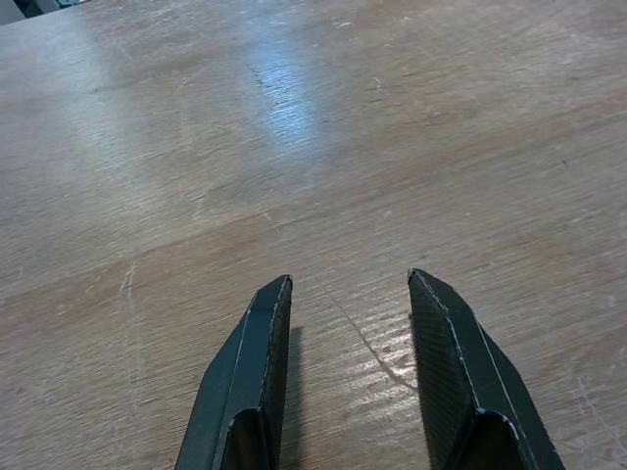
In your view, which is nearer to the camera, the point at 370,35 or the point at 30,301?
the point at 30,301

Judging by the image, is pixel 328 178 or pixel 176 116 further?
pixel 176 116

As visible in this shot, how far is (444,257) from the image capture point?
0.127 meters

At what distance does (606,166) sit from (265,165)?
128 millimetres

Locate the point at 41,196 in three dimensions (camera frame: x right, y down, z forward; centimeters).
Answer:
(-13.2, -1.8, 19.1)

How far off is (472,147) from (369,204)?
4.9cm

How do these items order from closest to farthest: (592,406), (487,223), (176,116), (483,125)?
(592,406)
(487,223)
(483,125)
(176,116)

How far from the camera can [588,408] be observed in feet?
0.305

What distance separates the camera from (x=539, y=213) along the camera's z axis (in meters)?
0.131

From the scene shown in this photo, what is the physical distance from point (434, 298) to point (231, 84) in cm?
18.9

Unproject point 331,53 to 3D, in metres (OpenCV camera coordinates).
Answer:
(0.008, -0.105, 0.234)

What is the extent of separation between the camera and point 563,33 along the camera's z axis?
20.4 centimetres

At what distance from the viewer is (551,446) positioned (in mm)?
62

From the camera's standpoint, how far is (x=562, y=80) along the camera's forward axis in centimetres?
17.7

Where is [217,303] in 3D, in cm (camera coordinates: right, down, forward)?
(-3.3, 2.3, 13.2)

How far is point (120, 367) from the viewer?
4.80 inches

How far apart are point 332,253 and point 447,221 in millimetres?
40

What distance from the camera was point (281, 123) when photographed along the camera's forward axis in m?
0.194

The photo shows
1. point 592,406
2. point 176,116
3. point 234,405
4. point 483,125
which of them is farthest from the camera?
point 176,116

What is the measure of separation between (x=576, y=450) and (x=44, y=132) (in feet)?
0.928

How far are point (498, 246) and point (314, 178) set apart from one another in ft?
0.241

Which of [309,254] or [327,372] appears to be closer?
[327,372]

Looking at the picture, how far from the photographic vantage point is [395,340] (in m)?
0.112
